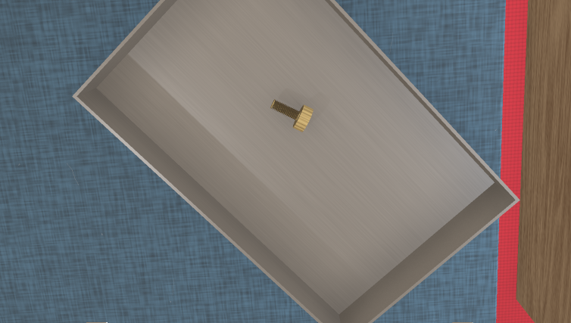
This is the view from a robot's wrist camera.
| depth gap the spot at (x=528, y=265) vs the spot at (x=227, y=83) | 0.874 m. |
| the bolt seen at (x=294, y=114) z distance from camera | 0.418 m. |
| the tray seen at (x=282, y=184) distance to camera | 0.446 m. |
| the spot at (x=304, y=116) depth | 0.413 m. |
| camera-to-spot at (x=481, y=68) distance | 0.425 m. |
